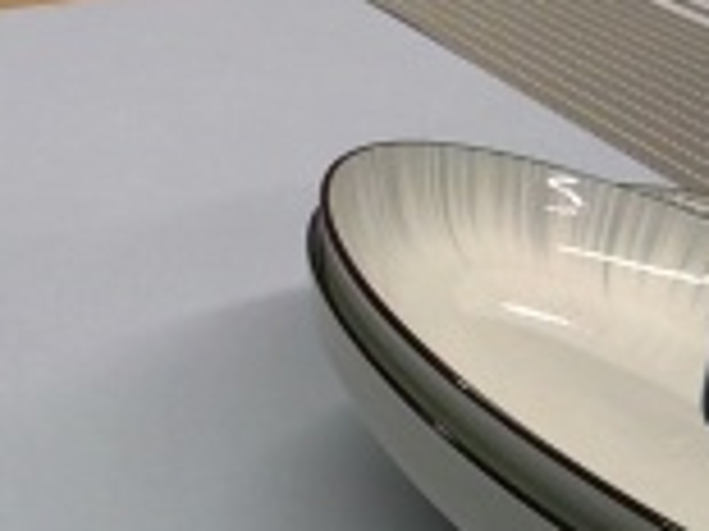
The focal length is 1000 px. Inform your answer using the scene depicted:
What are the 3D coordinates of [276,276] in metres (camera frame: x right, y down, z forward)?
(-0.026, 0.004, 0.322)

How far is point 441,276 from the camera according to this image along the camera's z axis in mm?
275

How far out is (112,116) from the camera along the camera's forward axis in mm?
387

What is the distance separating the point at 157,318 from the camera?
0.966 feet

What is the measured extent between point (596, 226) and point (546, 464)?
0.140m

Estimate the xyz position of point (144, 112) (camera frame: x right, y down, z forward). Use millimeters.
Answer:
(-85, -62, 393)

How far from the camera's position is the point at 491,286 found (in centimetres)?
28.5

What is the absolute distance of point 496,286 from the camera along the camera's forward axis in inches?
11.26

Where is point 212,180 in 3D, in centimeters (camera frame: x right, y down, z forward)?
(-5.2, -3.1, 36.0)

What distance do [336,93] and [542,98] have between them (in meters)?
0.092

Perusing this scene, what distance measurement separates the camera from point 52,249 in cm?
31.1

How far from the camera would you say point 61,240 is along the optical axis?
315 mm

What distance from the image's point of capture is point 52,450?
246mm

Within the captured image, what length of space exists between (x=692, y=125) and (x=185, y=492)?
0.302 m

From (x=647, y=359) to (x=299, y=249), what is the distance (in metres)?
0.109

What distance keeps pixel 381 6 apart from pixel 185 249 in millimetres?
242

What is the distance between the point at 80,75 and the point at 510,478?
0.293 m

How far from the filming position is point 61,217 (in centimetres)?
32.6
